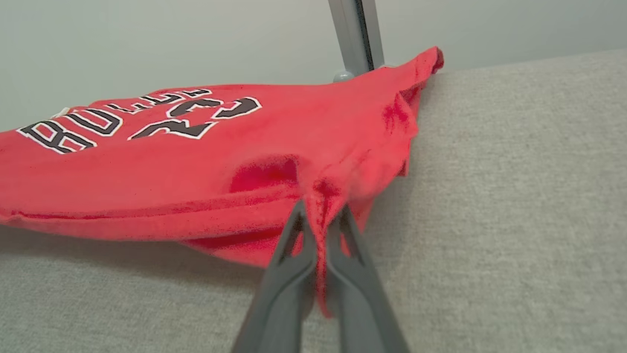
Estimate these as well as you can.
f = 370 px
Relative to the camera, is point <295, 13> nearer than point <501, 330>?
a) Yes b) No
b
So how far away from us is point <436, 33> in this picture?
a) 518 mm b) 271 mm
a
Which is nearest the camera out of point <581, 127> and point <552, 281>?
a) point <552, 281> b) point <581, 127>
a
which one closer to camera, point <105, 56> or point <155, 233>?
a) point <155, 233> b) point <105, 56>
a
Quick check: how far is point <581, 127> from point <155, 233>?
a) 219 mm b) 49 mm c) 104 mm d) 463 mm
a
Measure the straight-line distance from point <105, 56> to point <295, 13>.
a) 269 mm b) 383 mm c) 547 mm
b
